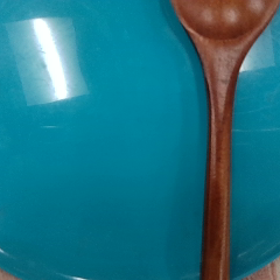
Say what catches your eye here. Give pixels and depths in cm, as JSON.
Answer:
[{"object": "plate", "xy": [81, 152], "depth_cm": 13.3}, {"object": "spoon", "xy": [220, 129], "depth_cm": 12.2}]

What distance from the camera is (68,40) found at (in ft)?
0.43

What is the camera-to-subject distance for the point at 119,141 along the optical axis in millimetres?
132

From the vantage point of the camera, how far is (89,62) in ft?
0.43

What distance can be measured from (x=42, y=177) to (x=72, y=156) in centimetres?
1.4

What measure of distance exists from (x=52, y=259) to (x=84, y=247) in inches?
0.48

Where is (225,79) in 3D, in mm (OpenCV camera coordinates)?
(29, -21, 122)

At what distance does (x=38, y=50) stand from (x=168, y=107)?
5.2 cm

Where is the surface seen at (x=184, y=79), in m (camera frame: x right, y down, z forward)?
(0.016, -0.022, 0.130)

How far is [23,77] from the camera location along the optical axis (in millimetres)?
132

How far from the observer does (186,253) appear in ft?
0.44

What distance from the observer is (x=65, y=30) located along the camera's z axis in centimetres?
13.1

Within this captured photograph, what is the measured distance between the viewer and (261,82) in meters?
0.13

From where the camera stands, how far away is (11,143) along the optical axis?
13.3 centimetres
